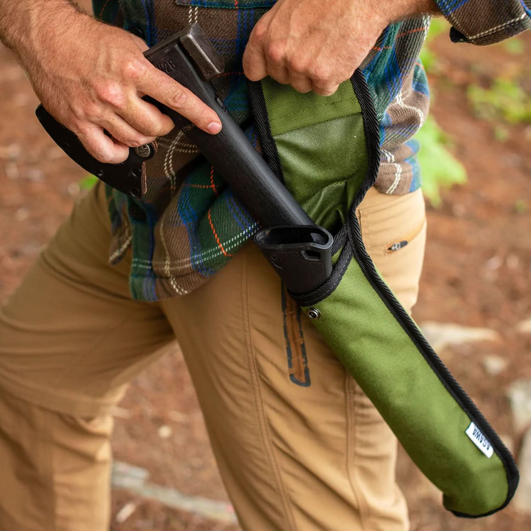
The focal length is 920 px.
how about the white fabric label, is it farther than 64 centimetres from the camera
Yes.
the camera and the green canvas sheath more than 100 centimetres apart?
No.
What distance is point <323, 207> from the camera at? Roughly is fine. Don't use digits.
Eighty-five centimetres.
